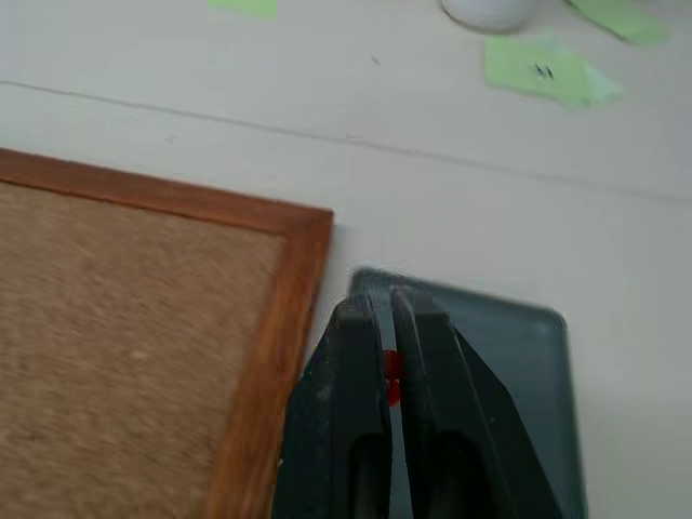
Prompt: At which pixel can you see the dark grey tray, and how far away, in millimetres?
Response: (535, 357), 187 millimetres

